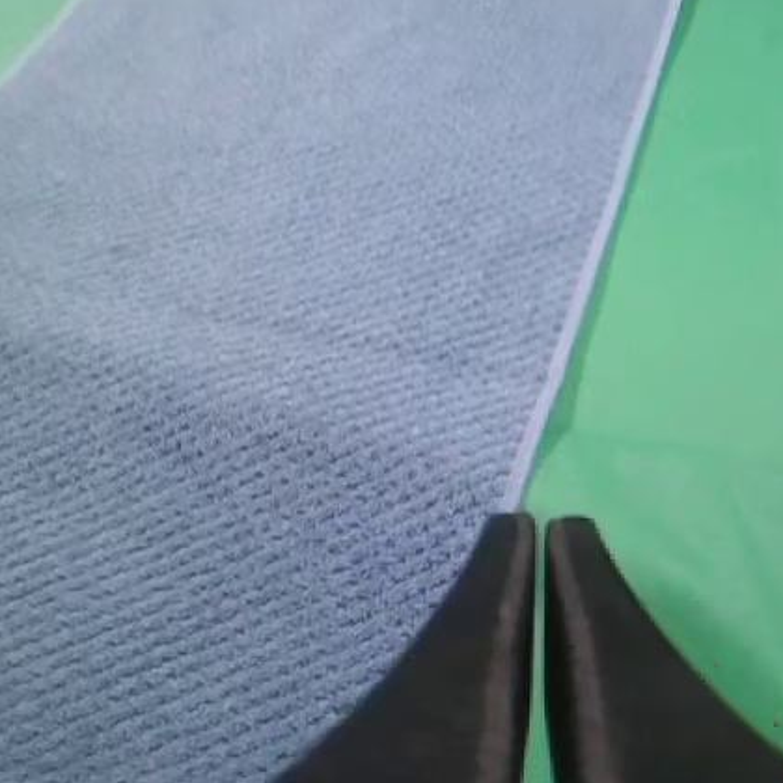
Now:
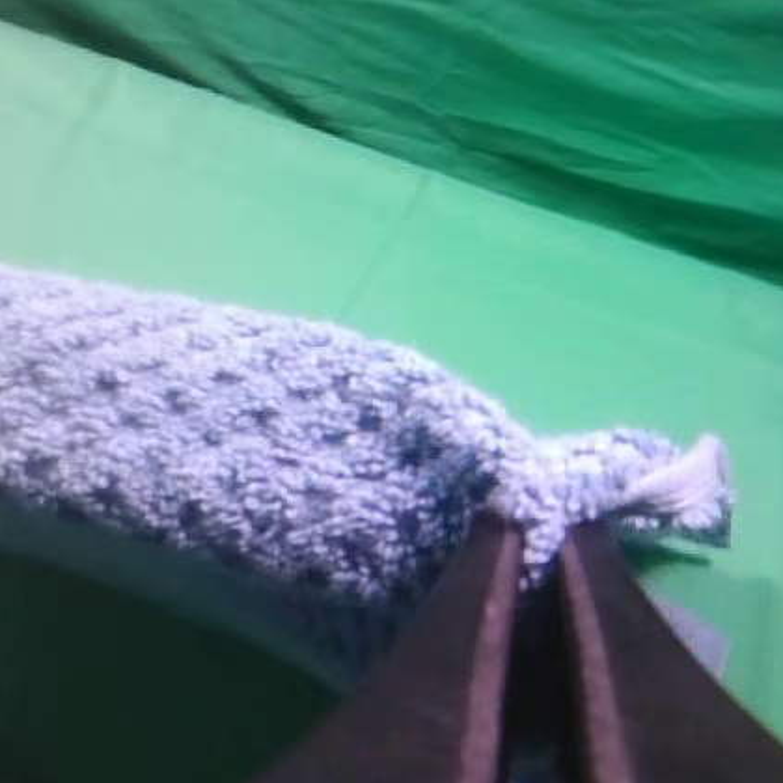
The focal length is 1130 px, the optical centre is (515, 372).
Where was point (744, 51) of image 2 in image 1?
out of view
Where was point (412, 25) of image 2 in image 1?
out of view
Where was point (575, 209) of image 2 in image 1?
out of view
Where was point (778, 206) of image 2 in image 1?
out of view
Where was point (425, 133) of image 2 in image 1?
out of view
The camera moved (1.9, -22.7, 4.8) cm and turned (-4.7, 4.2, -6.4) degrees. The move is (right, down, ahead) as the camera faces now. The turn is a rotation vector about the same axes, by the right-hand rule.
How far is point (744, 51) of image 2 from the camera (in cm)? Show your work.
Same point in image 1: out of view, so can't triangulate
Depth ≈ 43.3 cm
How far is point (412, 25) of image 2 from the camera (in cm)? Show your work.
Same point in image 1: out of view, so can't triangulate
Depth ≈ 48.5 cm
